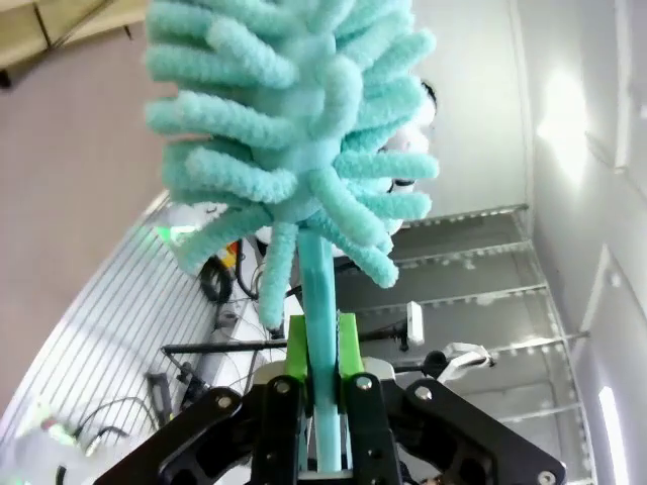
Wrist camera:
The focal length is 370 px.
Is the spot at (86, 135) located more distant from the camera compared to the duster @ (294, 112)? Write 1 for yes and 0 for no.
1

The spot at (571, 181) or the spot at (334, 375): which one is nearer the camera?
The nearer one is the spot at (334, 375).

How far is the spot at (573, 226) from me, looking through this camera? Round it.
That's 251 cm.

